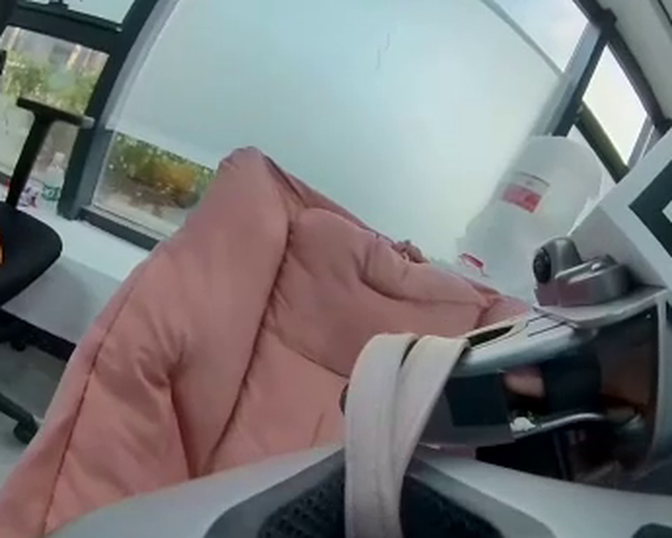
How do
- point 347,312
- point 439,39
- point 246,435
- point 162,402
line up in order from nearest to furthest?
point 162,402, point 246,435, point 347,312, point 439,39

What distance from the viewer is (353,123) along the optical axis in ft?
3.76

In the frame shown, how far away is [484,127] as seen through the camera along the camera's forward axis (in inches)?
48.22

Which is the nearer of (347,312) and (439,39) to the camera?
(347,312)

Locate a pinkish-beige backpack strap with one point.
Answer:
(378, 468)

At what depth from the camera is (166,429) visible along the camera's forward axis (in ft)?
0.80

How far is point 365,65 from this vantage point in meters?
1.08

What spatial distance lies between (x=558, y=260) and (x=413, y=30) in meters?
1.39

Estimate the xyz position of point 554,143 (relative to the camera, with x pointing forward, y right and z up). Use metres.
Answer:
(0.709, 0.627, 0.389)

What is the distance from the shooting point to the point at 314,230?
0.45 metres

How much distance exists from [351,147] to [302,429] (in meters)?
1.08

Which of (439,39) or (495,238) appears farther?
(439,39)

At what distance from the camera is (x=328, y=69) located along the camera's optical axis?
1.06 metres

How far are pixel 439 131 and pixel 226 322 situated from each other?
1.24 metres

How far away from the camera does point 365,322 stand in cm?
44.1

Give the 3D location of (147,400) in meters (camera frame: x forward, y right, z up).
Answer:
(0.233, -0.174, -0.114)

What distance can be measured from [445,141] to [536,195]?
626 millimetres

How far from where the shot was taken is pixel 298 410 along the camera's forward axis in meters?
0.40
